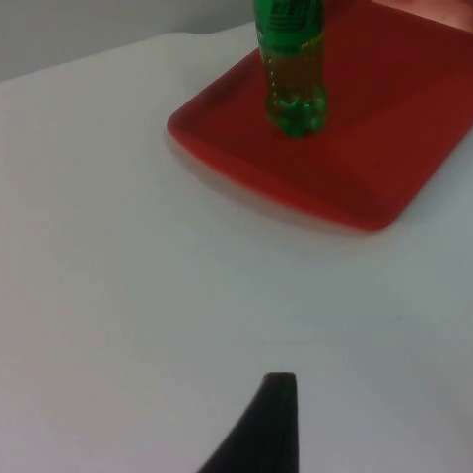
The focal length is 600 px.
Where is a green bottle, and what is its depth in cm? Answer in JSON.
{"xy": [292, 68], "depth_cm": 53.7}
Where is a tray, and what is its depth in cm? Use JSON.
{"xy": [408, 127], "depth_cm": 60.1}
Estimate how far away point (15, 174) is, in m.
0.578
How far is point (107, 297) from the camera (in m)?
0.484
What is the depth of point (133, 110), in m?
0.637
